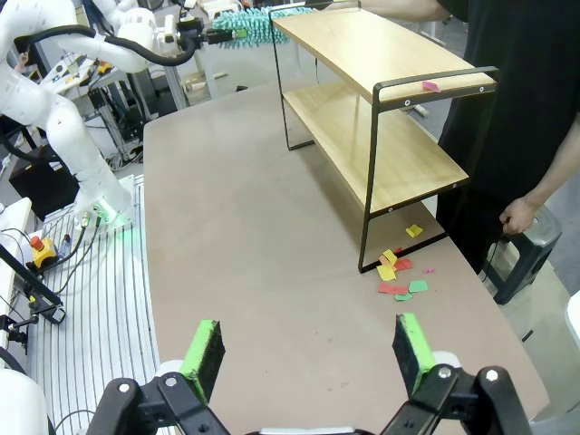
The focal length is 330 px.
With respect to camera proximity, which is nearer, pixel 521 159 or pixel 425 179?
pixel 425 179

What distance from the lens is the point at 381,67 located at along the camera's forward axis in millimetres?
379

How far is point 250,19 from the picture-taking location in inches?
28.88

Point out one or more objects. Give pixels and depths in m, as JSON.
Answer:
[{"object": "shelf", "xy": [380, 54], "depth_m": 0.407}, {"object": "scraps", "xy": [385, 273], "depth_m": 0.573}, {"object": "stool", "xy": [535, 255], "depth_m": 1.036}]

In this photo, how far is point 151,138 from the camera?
95.8 centimetres

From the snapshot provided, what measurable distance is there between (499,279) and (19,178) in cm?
298.1

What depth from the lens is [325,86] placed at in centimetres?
71.4

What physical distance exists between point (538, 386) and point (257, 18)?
1020 mm

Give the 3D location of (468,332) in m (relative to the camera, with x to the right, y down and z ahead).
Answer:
(0.308, 0.184, 0.482)

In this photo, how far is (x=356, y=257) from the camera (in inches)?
23.81

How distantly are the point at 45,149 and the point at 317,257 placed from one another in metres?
2.288

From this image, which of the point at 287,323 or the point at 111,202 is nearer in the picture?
the point at 287,323

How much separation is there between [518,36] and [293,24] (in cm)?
43.6

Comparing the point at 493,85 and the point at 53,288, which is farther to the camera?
the point at 53,288

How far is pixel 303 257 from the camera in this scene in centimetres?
62.0

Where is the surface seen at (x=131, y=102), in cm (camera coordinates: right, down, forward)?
(-141.1, -109.6, 257.2)

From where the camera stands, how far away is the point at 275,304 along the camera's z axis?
0.565 metres

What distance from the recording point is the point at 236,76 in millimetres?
2924
